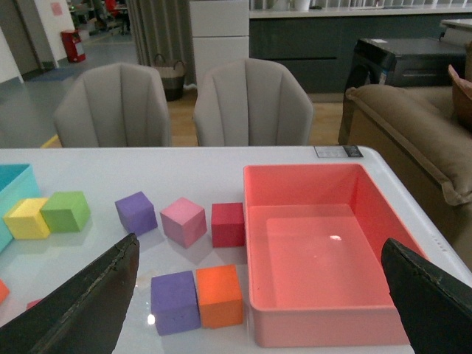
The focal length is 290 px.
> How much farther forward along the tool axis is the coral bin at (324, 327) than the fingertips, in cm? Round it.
15 centimetres.
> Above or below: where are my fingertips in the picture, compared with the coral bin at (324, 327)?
Above.
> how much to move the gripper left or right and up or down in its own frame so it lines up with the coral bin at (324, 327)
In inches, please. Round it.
Right: 4 inches, down: 11 inches.
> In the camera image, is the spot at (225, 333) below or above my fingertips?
Below.
